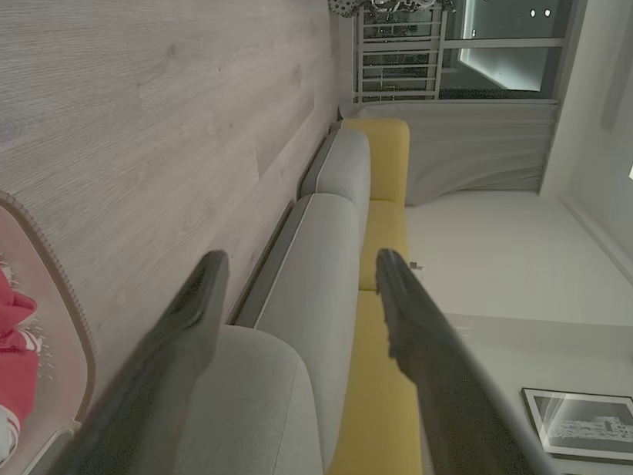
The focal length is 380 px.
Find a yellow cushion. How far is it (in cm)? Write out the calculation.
Pixel: (387, 132)
Endpoints: (375, 118), (375, 199)
Span in the image = 199 - 118 = 81 px
Actual span ≈ 67.9 cm
Depth = focal length × actual span / span in the image = 380 × 67.9 / 81 = 318.5 cm
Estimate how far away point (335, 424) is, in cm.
120.2
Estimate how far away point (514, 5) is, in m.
3.542
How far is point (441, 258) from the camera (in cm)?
302.4
